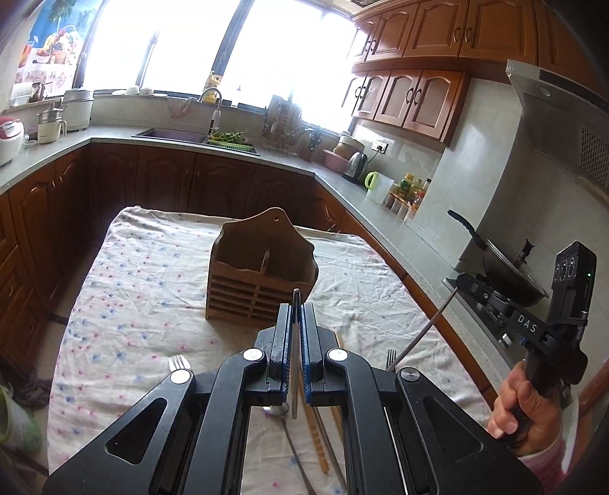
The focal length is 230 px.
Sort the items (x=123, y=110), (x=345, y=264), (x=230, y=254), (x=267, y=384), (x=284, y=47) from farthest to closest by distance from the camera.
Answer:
(x=284, y=47) → (x=123, y=110) → (x=345, y=264) → (x=230, y=254) → (x=267, y=384)

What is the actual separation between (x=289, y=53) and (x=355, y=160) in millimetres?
1145

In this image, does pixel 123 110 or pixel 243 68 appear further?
pixel 243 68

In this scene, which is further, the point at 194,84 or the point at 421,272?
the point at 194,84

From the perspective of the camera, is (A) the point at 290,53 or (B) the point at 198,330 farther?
(A) the point at 290,53

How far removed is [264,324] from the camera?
361 mm

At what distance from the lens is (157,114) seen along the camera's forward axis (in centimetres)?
132.3

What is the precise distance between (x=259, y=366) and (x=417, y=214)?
1.159 m

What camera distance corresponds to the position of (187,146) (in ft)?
3.602

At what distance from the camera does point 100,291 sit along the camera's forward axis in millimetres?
294

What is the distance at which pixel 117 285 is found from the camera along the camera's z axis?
32.2 cm

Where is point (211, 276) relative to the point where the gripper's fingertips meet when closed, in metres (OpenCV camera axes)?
(-0.112, 0.002, 0.176)

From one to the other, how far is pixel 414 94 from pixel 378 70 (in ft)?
1.624

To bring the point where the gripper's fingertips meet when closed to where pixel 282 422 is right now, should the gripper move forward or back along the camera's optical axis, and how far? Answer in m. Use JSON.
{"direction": "forward", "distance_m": 0.114}

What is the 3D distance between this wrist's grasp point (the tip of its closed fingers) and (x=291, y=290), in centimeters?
19.4

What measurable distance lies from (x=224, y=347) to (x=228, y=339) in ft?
0.051

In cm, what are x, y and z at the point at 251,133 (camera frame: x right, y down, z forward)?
(-31.3, -88.1, 161.4)

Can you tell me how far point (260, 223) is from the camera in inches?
13.37

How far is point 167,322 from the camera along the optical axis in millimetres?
312

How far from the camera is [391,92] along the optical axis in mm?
1137

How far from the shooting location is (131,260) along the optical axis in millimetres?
385

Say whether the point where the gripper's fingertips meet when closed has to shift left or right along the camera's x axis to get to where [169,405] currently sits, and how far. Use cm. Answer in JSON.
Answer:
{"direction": "left", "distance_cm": 3.4}

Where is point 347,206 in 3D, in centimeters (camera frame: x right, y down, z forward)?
(24.7, -19.8, 104.3)

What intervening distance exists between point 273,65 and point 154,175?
133.3cm

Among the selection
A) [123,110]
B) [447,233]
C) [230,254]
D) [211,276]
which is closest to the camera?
[211,276]

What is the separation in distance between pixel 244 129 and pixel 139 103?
2.927ft

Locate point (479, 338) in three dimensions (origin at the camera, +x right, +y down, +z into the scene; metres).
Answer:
(0.490, 0.233, 0.438)
